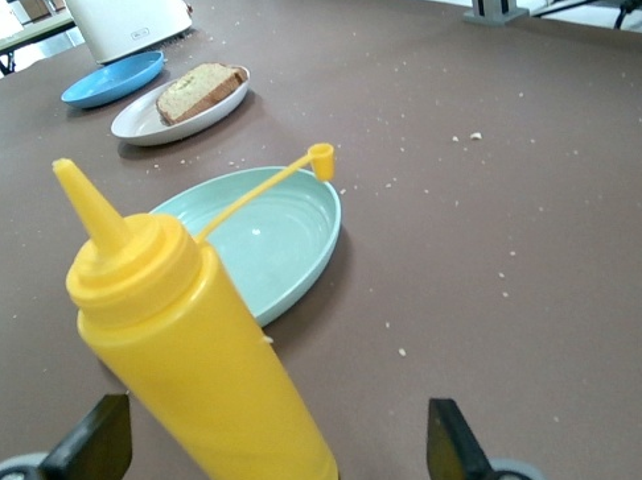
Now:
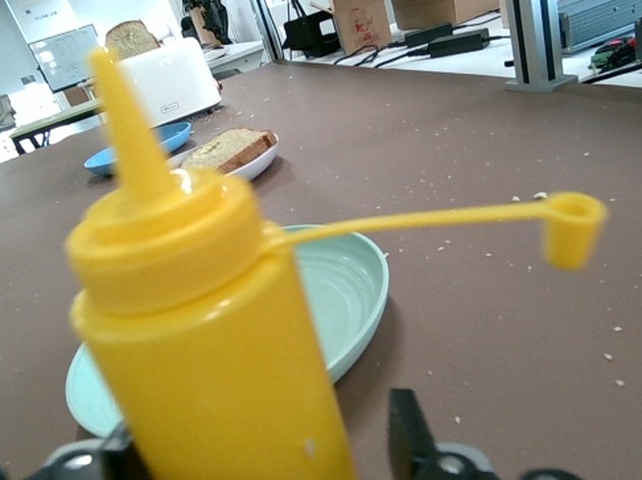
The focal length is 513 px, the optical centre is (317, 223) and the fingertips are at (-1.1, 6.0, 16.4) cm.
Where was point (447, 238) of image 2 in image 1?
[394, 175]
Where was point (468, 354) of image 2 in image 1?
[400, 275]
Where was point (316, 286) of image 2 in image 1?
[283, 221]
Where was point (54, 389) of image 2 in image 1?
[72, 313]
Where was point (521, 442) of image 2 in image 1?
[430, 339]
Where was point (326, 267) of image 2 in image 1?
[292, 203]
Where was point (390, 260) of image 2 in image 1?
[345, 196]
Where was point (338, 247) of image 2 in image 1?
[302, 186]
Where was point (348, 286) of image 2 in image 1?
[309, 220]
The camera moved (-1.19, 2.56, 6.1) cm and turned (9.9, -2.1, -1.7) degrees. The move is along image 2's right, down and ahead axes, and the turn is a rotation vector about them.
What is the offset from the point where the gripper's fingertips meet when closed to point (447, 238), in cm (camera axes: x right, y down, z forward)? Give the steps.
Match in image 1: (394, 175)
Lens distortion: small
Corrected for the turn = (394, 175) rotated by (-9.9, 2.1, 1.7) degrees = (413, 266)
Shift in x = 413 − 447 = -34 px
Pixels from centre = 413 − 317 = 96 px
Depth = (focal length × move right − pixels from centre × move ahead) / shift = (513 × (-1.19) − 96 × 6.1) / (-34) = (-610.47 − 585.6) / (-34) = -1196.07 / (-34) = 35.2 cm
Right of the camera = (x − centre x) × depth / focal length = (447 − 317) × 35.2 / 513 = 8.9 cm
Down from the camera = (y − centre y) × depth / focal length = (238 − 223) × 35.2 / 513 = 1.0 cm
From the fingertips = (right, down, depth) − fingertips = (8.9, 1.0, 35.2) − (-1.1, 6.0, 16.4) = (10.0, -5.0, 18.8) cm
Is that point where the fingertips would close? no
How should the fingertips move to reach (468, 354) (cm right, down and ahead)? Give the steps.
Match in image 1: (400, 275)
Lens distortion: small
Corrected for the turn = (400, 275) rotated by (-9.9, 2.1, 1.7) degrees = (420, 371)
Shift in x = 420 − 468 = -48 px
Pixels from centre = 420 − 317 = 103 px
Depth = (focal length × move right − pixels from centre × move ahead) / shift = (513 × (-1.19) − 103 × 6.1) / (-48) = (-610.47 − 628.3) / (-48) = -1238.77 / (-48) = 25.8 cm
Right of the camera = (x − centre x) × depth / focal length = (468 − 317) × 25.8 / 513 = 7.6 cm
Down from the camera = (y − centre y) × depth / focal length = (354 − 223) × 25.8 / 513 = 6.6 cm
From the fingertips = (right, down, depth) − fingertips = (7.6, 6.6, 25.8) − (-1.1, 6.0, 16.4) = (8.7, 0.6, 9.4) cm
Is that point where the fingertips would close? no
